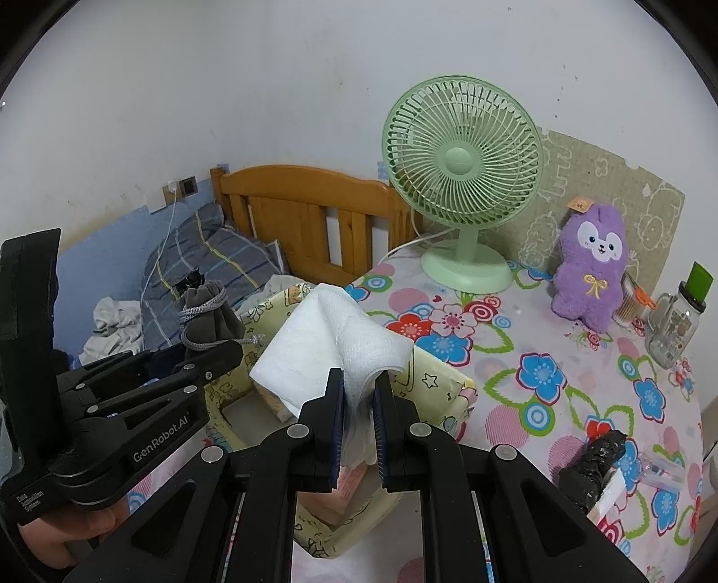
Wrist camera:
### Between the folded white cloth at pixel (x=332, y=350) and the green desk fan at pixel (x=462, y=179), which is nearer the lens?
The folded white cloth.

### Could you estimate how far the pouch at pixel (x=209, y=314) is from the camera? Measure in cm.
15.8 cm.

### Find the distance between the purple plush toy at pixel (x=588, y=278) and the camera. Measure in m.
0.318 m.

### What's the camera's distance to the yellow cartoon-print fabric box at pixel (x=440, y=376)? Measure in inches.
7.6 in.

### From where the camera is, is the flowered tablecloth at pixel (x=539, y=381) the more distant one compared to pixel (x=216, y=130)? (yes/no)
No.

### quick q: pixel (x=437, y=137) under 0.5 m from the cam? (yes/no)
Yes.

